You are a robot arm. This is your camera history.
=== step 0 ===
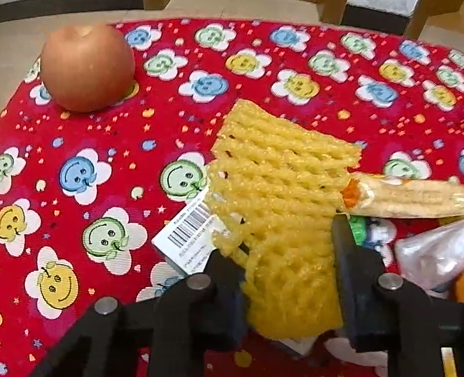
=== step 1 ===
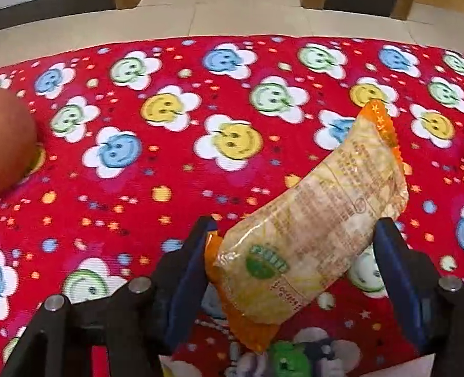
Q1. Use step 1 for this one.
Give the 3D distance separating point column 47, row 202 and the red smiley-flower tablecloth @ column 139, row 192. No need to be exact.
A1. 6 centimetres.

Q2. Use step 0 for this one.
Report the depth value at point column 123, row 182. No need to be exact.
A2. 19 centimetres.

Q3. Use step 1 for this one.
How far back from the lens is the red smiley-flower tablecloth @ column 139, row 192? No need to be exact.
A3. 17 centimetres.

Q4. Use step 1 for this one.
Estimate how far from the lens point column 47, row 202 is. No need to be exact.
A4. 17 centimetres.

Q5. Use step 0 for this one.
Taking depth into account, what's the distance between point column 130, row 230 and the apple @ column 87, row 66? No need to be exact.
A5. 12 centimetres.

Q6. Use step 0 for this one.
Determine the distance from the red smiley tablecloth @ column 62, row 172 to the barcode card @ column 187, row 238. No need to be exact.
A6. 11 centimetres.

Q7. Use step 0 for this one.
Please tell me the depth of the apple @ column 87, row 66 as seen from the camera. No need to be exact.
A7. 19 centimetres.

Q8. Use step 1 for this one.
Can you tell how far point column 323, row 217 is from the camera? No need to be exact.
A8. 11 centimetres.

